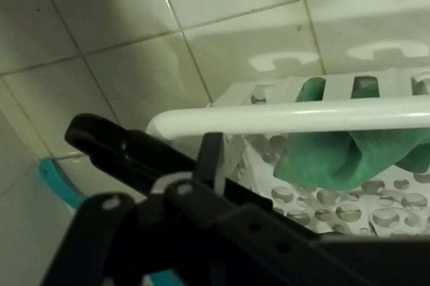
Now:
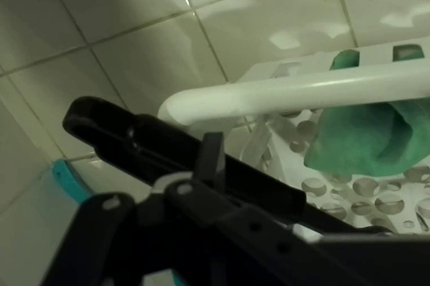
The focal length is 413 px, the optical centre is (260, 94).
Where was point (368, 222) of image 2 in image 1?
[330, 227]
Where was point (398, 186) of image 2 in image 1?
[356, 197]
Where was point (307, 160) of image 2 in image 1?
[276, 171]
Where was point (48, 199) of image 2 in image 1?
[34, 195]
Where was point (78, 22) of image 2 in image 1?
[73, 34]
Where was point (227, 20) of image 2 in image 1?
[211, 42]
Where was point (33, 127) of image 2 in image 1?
[23, 127]
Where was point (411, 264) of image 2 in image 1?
on the gripper
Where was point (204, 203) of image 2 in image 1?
on the gripper
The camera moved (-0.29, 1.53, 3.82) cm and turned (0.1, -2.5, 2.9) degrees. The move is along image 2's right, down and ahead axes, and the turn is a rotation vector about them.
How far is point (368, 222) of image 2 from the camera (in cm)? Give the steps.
Match in image 1: (330, 227)
Lens distortion: small
With the camera's turn undone = (330, 227) rotated by (-0.1, 2.5, -2.9) degrees = (355, 225)
Parallax in x = 355 − 368 = -13 px
Pixels from centre = 355 − 260 = 95 px
Depth = (focal length × move right − pixels from centre × move ahead) / parallax = (413 × (-0.29) − 95 × 3.82) / (-13) = (-119.77 − 362.9) / (-13) = -482.67 / (-13) = 37.1 cm
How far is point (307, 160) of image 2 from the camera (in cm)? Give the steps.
Match in image 1: (276, 171)
Lens distortion: small
With the camera's turn undone = (276, 171) rotated by (-0.1, 2.5, -2.9) degrees = (298, 171)
Parallax in y = 171 − 160 = 11 px
Pixels from centre = 171 − 94 = 77 px
Depth = (focal length × move down − pixels from centre × move ahead) / parallax = (413 × 1.53 − 77 × 3.82) / 11 = (631.89 − 294.14) / 11 = 337.75 / 11 = 30.7 cm
